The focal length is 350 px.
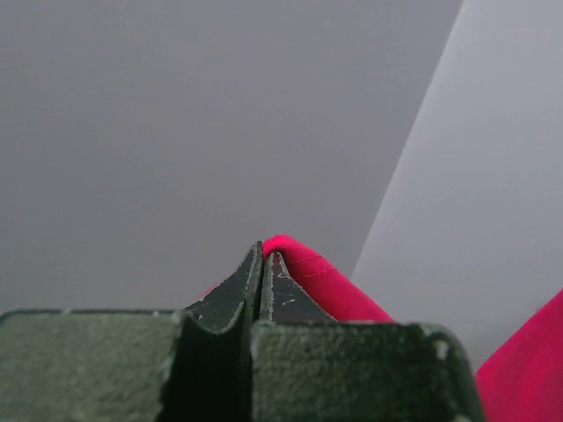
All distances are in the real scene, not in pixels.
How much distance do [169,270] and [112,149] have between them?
0.929ft

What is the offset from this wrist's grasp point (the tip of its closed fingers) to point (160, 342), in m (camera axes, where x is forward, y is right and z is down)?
(-0.116, -0.006, -0.005)

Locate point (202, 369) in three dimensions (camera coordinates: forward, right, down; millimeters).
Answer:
(46, -10, 21)

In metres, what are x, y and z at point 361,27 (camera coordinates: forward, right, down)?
(0.665, 0.159, -0.361)

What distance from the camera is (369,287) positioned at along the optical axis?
1017 millimetres

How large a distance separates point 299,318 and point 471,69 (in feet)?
2.83

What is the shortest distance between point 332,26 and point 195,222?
1.493 feet

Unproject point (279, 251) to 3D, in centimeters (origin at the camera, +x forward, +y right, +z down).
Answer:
(13.6, 0.0, 1.5)

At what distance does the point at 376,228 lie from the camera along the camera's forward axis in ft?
3.26

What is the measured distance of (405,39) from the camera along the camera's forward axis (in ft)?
2.40

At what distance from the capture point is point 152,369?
0.104 ft

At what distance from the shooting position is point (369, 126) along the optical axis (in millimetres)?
801

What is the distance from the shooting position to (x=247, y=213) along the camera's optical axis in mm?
746

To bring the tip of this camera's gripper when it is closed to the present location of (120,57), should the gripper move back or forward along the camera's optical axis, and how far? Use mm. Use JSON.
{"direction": "forward", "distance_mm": 340}

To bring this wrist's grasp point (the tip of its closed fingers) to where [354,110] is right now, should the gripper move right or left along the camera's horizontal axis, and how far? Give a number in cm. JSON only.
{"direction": "right", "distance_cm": 16.8}

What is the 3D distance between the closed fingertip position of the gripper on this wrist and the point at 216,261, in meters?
0.64

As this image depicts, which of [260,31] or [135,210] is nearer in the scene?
[260,31]

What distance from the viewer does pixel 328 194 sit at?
84.5 centimetres

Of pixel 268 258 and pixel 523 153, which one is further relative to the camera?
pixel 523 153

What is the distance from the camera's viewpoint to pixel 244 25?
555mm

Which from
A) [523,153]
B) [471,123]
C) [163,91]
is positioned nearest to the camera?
[163,91]

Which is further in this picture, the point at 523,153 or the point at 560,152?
the point at 523,153

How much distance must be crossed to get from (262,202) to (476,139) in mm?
487

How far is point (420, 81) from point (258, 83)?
43.4cm

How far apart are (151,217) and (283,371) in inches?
25.63

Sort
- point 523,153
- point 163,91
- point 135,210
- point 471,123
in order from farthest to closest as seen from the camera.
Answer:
point 471,123 → point 523,153 → point 135,210 → point 163,91

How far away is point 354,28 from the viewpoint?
0.66 metres
